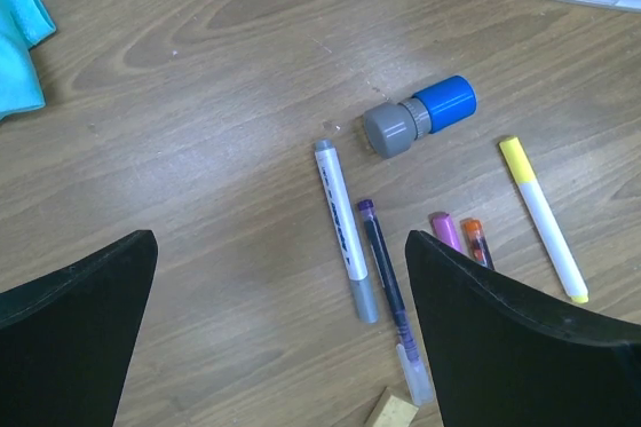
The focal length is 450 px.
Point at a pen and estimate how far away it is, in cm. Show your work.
Location: (413, 366)
Edge pixels: (361, 201), (424, 402)
Size in the image = √((424 − 361)² + (402 − 201)²) = 211 px
True size ≈ 14.2 cm
Depth = focal length × true size / size in the image = 450 × 14.2 / 211 = 30.3 cm
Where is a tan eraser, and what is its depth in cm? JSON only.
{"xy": [388, 424], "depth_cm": 29.3}
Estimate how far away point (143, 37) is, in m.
0.28
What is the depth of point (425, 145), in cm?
29.5
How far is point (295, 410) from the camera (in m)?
0.30
